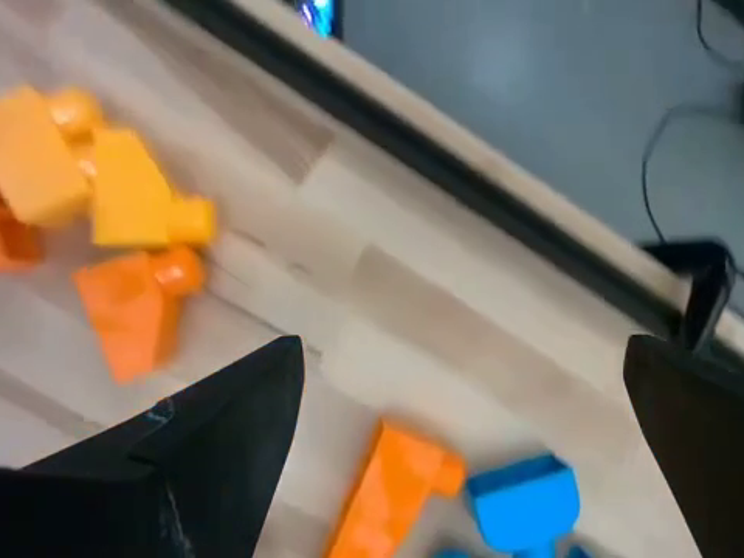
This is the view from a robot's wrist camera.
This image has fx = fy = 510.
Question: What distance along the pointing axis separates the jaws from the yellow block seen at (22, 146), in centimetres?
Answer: 16.9 centimetres

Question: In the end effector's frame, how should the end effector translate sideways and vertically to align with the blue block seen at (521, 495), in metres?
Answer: right 0.044 metres and down 0.171 metres

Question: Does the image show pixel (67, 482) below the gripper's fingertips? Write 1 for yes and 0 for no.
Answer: 1

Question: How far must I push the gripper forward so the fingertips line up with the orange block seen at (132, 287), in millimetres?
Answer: 150 millimetres

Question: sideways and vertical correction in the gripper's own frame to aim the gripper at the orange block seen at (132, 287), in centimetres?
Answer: left 16.8 centimetres and down 4.4 centimetres

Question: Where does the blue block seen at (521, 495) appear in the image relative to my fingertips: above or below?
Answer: below

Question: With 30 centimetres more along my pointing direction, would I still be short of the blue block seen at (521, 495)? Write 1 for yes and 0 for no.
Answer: 0

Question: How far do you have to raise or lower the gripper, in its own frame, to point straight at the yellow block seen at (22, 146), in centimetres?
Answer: up 2.7 centimetres

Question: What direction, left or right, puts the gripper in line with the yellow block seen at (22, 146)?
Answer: left

